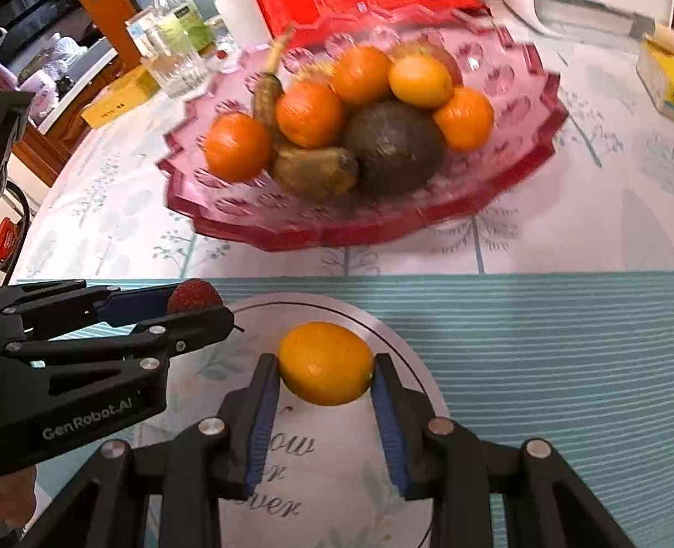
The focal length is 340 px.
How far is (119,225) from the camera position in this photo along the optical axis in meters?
0.30

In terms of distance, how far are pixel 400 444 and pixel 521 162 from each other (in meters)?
0.12

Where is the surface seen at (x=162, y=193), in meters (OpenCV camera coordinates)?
(-0.176, -0.081, 0.297)

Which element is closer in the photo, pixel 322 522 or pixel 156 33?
pixel 322 522

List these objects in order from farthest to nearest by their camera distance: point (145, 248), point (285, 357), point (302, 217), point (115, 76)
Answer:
point (115, 76) > point (145, 248) > point (302, 217) > point (285, 357)

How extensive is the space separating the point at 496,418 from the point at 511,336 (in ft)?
0.14

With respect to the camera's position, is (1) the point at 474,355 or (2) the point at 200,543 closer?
(2) the point at 200,543

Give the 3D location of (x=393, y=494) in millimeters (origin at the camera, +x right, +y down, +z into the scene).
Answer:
(29, 108, 137)

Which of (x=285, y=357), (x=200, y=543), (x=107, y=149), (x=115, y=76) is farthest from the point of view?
(x=115, y=76)

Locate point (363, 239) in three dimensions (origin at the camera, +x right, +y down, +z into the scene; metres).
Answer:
(0.010, -0.013, 0.125)

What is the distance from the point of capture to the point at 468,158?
0.18 metres

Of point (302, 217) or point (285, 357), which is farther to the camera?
point (302, 217)

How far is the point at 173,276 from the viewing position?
0.24m

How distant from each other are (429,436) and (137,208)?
1.121 ft

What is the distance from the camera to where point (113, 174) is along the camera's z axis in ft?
1.19

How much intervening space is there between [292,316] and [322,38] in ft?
0.86

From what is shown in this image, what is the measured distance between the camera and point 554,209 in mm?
182

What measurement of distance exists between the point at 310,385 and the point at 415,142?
0.13 meters

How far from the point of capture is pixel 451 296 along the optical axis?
177 mm

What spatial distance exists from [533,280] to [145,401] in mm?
194

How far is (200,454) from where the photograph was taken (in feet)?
0.22

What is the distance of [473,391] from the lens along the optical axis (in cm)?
15.1

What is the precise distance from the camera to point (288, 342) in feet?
0.39
